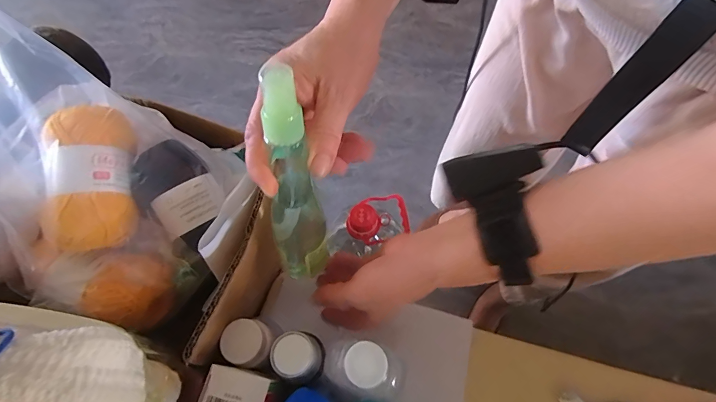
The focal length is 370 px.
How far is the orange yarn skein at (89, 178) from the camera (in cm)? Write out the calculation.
Edge pixels: (89, 105), (89, 251)
Actual span ≈ 12.3 cm
Span in the image = 251 − 105 = 146 px
Depth = focal length × actual span ÷ span in the image = 370 × 12.3 ÷ 146 = 31.2 cm
